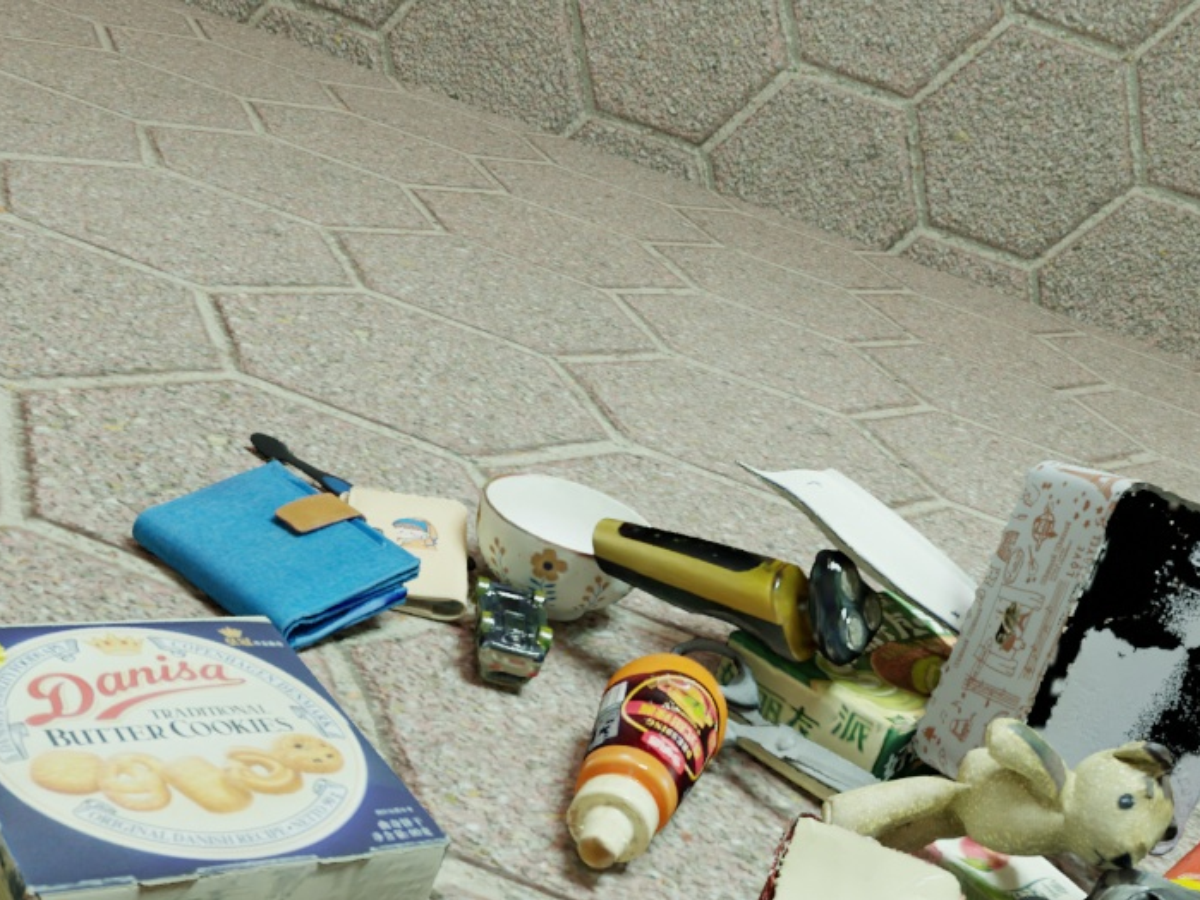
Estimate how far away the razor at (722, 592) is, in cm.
86.5
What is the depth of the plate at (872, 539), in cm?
90.5
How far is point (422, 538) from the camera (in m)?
0.94
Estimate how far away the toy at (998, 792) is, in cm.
71.8
